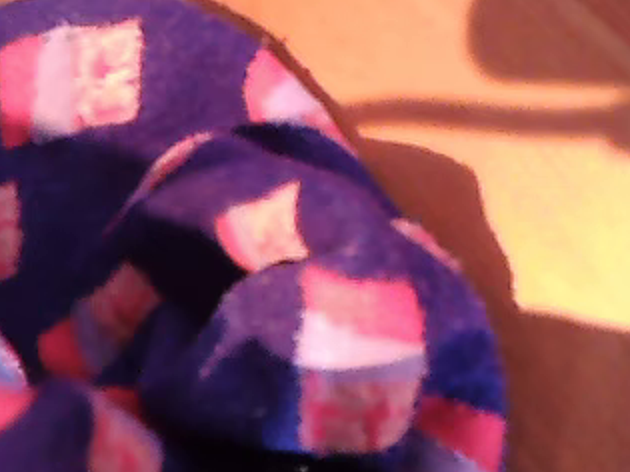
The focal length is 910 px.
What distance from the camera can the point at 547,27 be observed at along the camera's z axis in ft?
0.368

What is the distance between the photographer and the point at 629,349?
110 mm

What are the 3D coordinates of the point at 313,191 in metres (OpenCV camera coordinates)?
(0.000, -0.006, 0.112)

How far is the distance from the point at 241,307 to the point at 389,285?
0.017 m

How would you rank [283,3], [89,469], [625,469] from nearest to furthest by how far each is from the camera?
[89,469] → [625,469] → [283,3]

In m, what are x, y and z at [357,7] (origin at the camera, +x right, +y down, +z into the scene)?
(0.006, -0.031, 0.125)

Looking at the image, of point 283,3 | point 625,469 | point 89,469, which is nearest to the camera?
point 89,469

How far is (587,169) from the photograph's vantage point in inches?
4.38

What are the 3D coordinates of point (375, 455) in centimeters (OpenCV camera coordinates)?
(0.7, 2.4, 10.1)

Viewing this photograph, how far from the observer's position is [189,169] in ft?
0.407

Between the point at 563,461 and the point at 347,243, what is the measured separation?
39mm

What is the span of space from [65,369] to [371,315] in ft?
0.188

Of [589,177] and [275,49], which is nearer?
[589,177]

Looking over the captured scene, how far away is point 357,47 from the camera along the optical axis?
0.412ft

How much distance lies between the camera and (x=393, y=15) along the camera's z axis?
122 mm

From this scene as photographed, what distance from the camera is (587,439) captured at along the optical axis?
112 millimetres

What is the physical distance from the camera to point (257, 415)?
0.315 feet

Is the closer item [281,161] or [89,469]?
[89,469]

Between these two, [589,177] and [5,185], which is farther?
[5,185]

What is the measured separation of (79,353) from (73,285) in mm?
10

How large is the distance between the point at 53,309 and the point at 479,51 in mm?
73

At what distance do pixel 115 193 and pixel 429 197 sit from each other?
0.047m

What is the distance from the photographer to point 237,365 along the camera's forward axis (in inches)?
3.78
